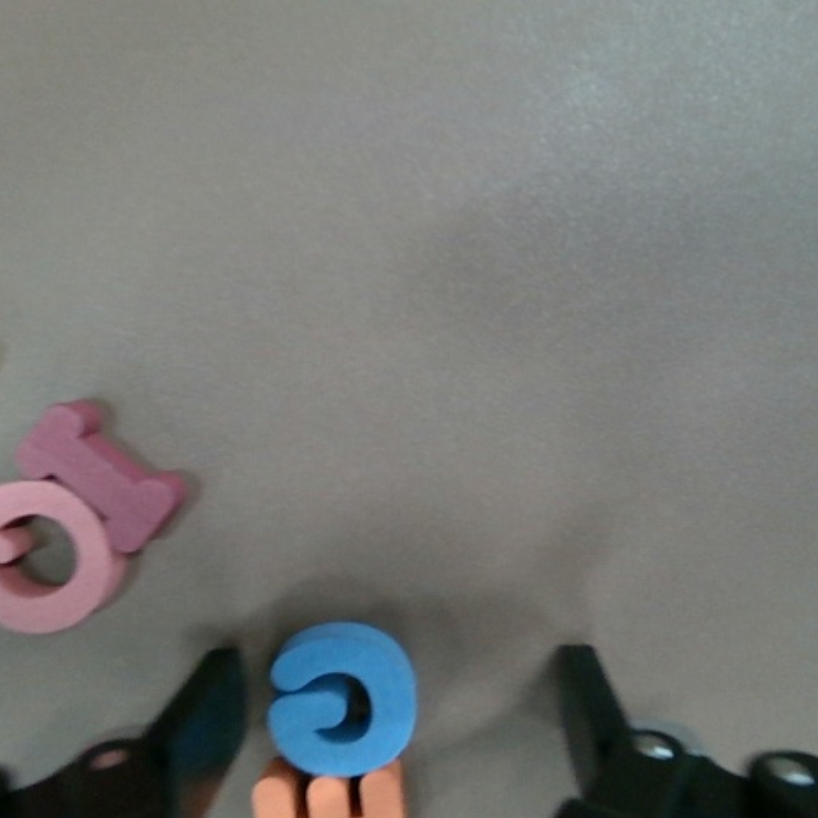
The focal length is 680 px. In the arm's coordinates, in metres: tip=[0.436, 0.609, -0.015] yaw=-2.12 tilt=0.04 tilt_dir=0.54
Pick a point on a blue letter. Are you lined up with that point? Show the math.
Blue letter: at (341, 696)
Spot straight below the gripper: (401, 669)
Error right in the image ≈ -0.010 m
Error up in the image ≈ 0.005 m (measured in the arm's xy plane; from this camera angle, the point appears below the landing spot)
Image right, in the arm's axes = (cos(yaw), sin(yaw)) = (cos(-2.12), sin(-2.12)) = (-0.522, -0.853)
Image up, in the arm's axes = (-sin(yaw), cos(yaw)) = (0.853, -0.522)
Move = error right * image right + error up * image up = -0.010 * (-0.522, -0.853) + 0.005 * (0.853, -0.522) = (0.009, 0.006) m
New position = tip + move = (0.436, 0.609) + (0.009, 0.006) = (0.445, 0.615) m
Distance to move = sqrt(0.009^2 + 0.006^2) = 0.011 m
Lined up (within 0.02 m)? 0.011 < 0.02, so yes
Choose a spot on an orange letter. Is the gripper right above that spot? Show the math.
Orange letter: at (327, 806)
Spot straight below the gripper: (401, 669)
Error right in the image ≈ -0.013 m
Error up in the image ≈ -0.017 m
Image right, in the arm's axes = (cos(yaw), sin(yaw)) = (cos(-2.12), sin(-2.12)) = (-0.522, -0.853)
Image up, in the arm's axes = (-sin(yaw), cos(yaw)) = (0.853, -0.522)
Move = error right * image right + error up * image up = -0.013 * (-0.522, -0.853) + (-0.017) * (0.853, -0.522) = (-0.008, 0.020) m
New position = tip + move = (0.436, 0.609) + (-0.008, 0.020) = (0.428, 0.629) m
Distance to move = sqrt((-0.008)^2 + 0.020^2) = 0.022 m
Lined up (within 0.02 m)? 0.022 >= 0.02, so no
